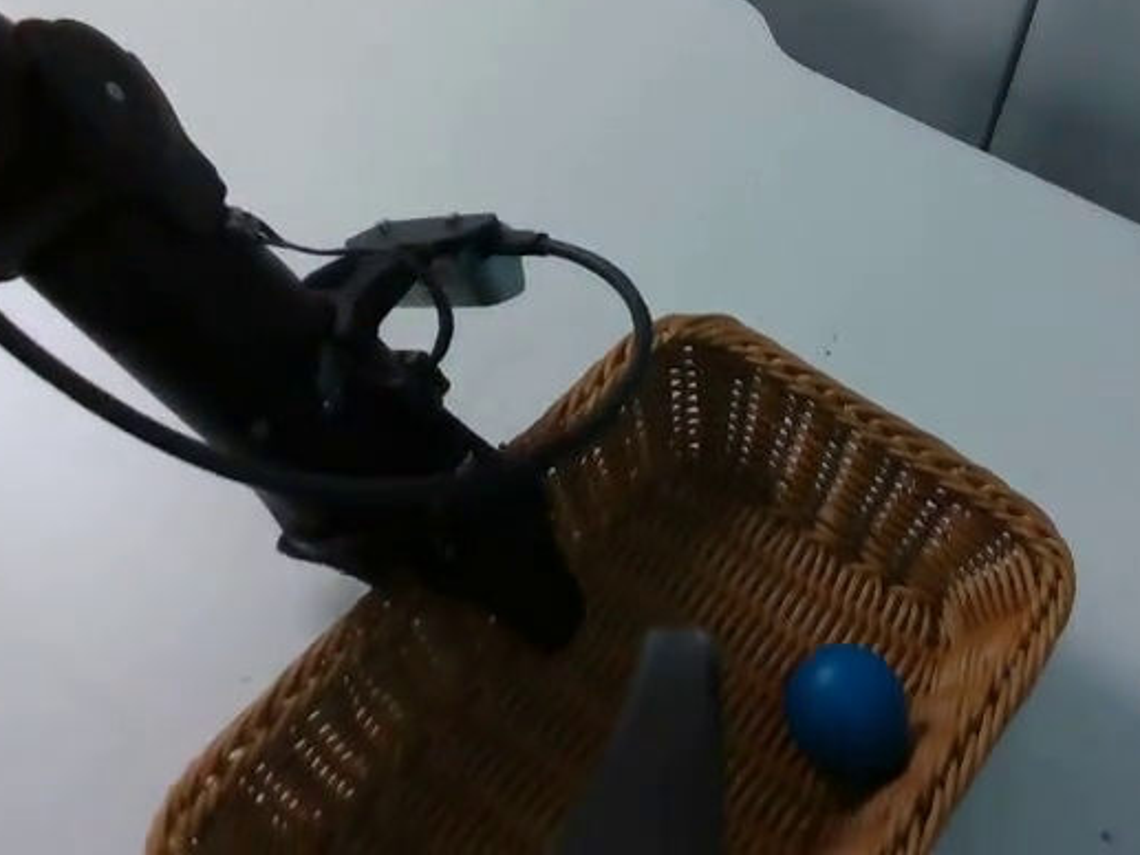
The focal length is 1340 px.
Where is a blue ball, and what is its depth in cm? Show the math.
Position in the image: (847, 710)
Edge pixels: (816, 650), (881, 780)
Apparent size = √((881 − 816)² + (780 − 650)²) = 145 px
Physical size ≈ 5.0 cm
Depth = focal length × physical size / apparent size = 1340 × 5.0 / 145 = 46.2 cm
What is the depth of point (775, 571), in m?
0.550
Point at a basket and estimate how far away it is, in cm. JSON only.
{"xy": [759, 507], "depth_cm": 57.0}
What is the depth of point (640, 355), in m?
0.539
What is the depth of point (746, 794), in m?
0.492
